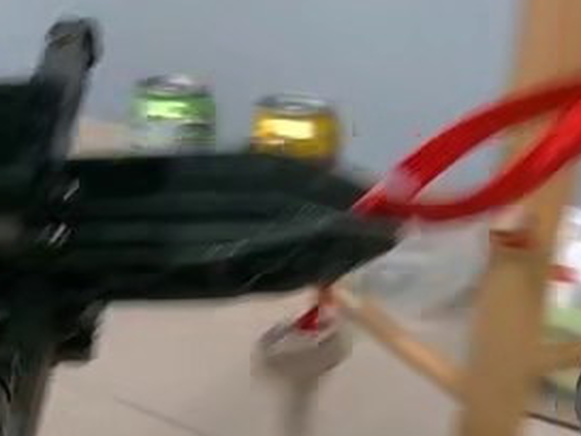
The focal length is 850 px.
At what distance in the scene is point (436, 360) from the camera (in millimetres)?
297

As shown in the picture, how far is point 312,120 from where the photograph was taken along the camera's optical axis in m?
0.563

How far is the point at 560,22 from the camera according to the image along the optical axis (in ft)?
0.718

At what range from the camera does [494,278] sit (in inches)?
9.63

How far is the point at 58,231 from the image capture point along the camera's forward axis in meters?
0.172

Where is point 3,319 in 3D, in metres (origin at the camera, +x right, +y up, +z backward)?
(-0.062, -0.022, -0.176)

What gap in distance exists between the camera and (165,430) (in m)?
0.412

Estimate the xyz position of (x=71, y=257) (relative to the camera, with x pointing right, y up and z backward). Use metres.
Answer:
(-0.046, -0.008, -0.172)

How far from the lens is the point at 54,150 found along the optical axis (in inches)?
7.05

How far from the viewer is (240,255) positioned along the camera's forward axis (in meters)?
0.167

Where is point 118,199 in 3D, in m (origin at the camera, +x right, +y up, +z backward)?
(-0.036, 0.004, -0.175)

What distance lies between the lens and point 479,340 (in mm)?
259
